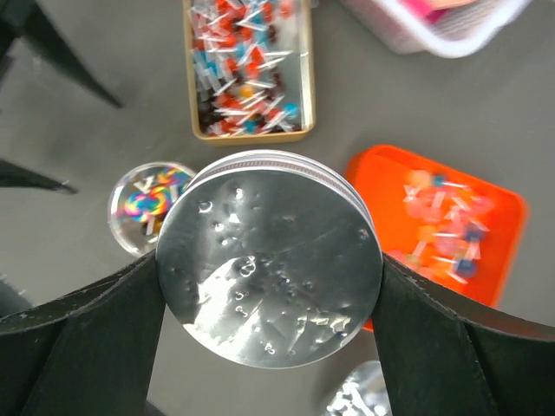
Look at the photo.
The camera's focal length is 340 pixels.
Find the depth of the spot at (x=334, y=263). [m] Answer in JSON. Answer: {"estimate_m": 0.120}
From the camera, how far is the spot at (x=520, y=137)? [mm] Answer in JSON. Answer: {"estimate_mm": 409}
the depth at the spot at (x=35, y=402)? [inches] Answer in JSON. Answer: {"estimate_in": 2.5}
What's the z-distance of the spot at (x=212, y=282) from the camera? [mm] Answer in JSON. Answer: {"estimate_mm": 125}
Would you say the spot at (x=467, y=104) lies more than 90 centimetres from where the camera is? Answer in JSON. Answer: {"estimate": false}
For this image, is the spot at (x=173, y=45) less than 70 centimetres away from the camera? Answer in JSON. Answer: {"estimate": true}
